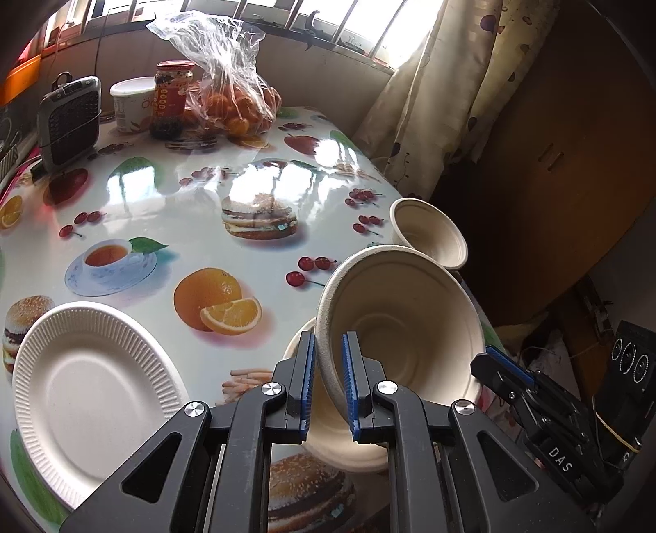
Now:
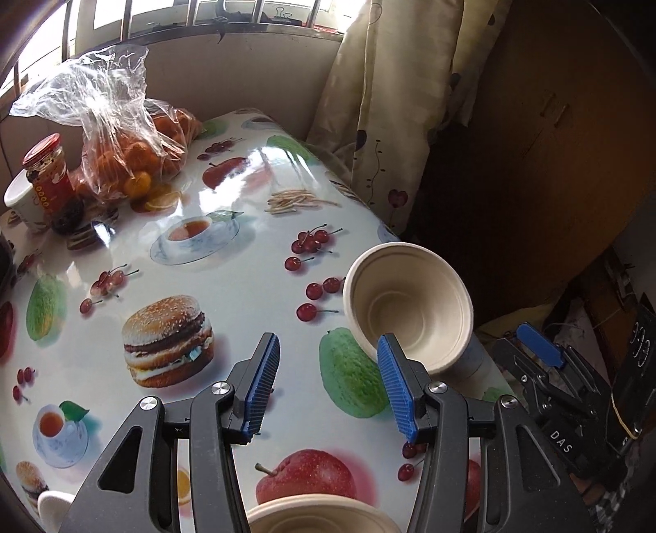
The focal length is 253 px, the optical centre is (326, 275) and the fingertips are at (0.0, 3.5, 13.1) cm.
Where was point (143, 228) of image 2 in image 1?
[240, 153]
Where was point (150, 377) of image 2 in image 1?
[243, 231]
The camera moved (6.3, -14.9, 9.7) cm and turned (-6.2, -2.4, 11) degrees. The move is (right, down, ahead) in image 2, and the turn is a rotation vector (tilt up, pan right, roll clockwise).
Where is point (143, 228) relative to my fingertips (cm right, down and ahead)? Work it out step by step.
Match in image 1: (240, 153)
Lens distortion: too large to triangulate
Depth by eye ≈ 24.7 cm
Right of the camera ≈ -22.4 cm
Down from the camera ≈ -5.7 cm
From the fingertips = (right, down, depth) − fingertips = (-22.4, -5.7, 24.7) − (0.0, 3.5, 13.1) = (-22.4, -9.2, 11.6) cm
Would closing now pinch that exact spot? no
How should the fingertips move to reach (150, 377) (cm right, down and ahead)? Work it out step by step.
Match in image 1: (243, 231)
Lens distortion: too large to triangulate
Depth by eye ≈ 17.0 cm
Right of the camera ≈ -15.5 cm
Down from the camera ≈ 9.0 cm
From the fingertips = (right, down, depth) − fingertips = (-15.5, 9.0, 17.0) − (0.0, 3.5, 13.1) = (-15.5, 5.5, 3.9) cm
Would closing now pinch that exact spot? no
